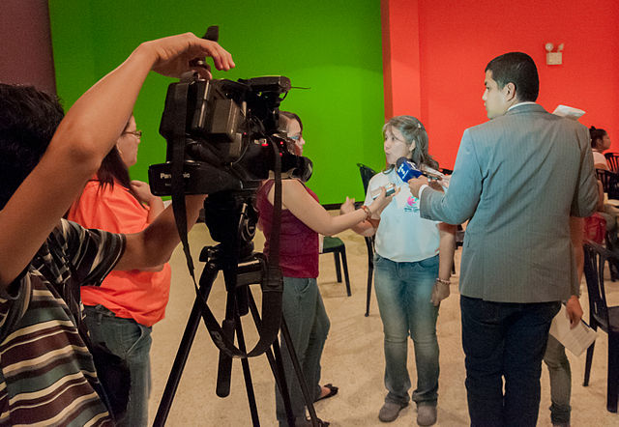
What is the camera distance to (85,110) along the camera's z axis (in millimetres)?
595

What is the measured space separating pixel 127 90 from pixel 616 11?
9.07 metres

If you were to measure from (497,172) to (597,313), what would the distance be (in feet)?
4.10

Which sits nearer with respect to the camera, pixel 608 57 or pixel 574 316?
pixel 574 316

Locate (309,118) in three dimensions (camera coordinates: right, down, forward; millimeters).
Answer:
(8, -1484, 7484)

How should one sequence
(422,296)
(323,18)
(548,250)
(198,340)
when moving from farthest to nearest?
(323,18)
(198,340)
(422,296)
(548,250)

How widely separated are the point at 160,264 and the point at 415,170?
1246 millimetres

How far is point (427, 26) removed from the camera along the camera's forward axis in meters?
7.39

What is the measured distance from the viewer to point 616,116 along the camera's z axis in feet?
25.6

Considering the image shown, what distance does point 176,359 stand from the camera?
957mm

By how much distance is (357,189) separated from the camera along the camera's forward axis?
7789 mm

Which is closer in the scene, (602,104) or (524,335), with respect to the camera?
(524,335)

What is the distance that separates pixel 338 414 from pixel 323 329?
0.49 meters

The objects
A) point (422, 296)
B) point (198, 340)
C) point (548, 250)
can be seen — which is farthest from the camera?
point (198, 340)

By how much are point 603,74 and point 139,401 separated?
8.54 metres

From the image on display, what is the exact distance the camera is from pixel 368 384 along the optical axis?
2.52 meters

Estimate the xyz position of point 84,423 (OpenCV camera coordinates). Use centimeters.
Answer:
(-32, 30, 69)

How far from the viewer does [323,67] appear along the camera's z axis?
7.46m

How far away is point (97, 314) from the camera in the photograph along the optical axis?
147cm

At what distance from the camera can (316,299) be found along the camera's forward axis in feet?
6.60

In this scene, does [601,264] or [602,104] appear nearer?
[601,264]

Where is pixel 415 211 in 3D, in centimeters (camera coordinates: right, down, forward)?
(46, -1, 207)

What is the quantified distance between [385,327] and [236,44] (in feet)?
19.8
